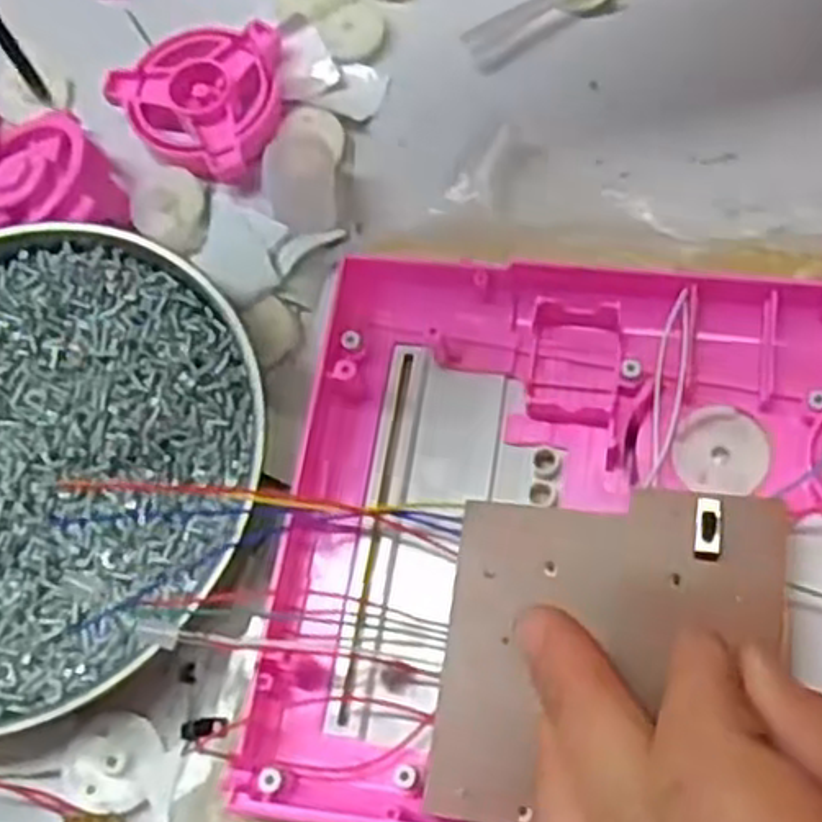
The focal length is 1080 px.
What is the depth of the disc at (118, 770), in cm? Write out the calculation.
Edge pixels: (112, 712), (112, 815)
Physical span ≈ 2.5 cm
Span in pixels = 815 - 712 = 103 px
Depth = focal length · physical span / span in pixels = 1080 · 2.5 / 103 = 26.2 cm
